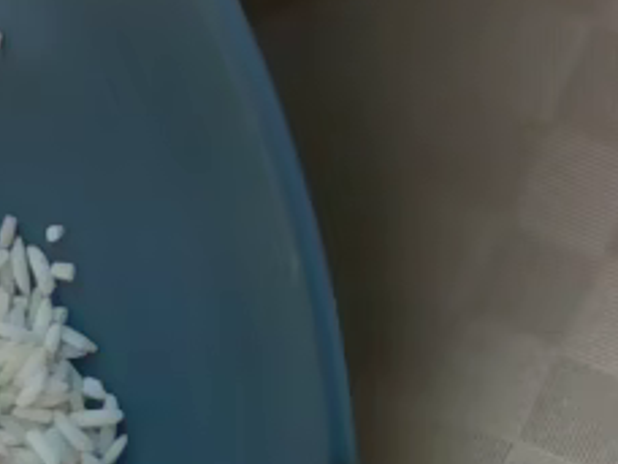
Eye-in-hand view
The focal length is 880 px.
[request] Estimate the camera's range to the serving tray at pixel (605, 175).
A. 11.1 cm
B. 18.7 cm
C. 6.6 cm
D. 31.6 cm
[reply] A
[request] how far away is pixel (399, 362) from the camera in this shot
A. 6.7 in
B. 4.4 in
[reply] B
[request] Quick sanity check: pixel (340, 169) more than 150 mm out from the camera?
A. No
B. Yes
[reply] A
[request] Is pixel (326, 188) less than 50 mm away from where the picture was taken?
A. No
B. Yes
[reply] A
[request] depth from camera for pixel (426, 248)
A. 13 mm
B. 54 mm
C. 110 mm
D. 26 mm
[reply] C
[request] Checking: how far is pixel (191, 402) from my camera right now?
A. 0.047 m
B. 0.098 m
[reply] B
